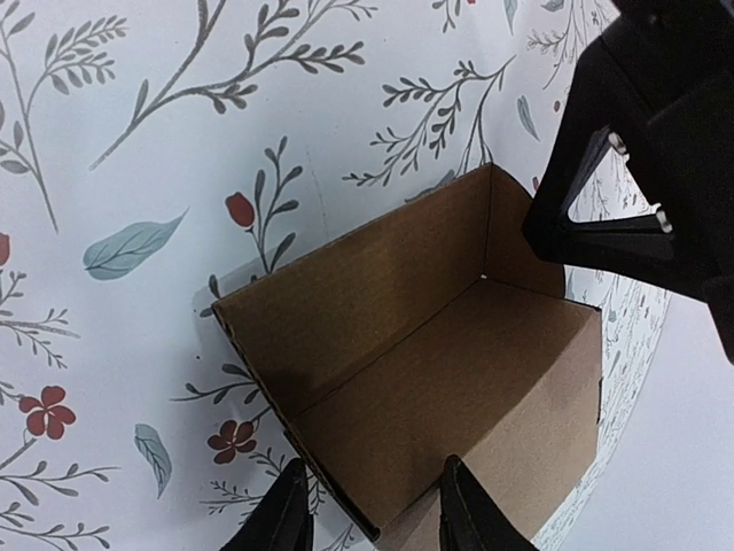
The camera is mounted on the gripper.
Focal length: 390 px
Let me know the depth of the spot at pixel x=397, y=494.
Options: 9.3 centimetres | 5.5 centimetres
9.3 centimetres

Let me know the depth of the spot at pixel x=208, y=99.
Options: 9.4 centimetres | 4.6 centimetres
9.4 centimetres

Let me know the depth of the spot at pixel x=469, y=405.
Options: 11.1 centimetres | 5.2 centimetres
11.1 centimetres

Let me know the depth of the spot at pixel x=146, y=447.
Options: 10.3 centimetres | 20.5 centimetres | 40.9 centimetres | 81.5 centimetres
10.3 centimetres

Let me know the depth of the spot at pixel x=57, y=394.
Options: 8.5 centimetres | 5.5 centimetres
8.5 centimetres

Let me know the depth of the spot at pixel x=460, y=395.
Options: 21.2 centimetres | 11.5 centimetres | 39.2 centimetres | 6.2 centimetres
11.5 centimetres

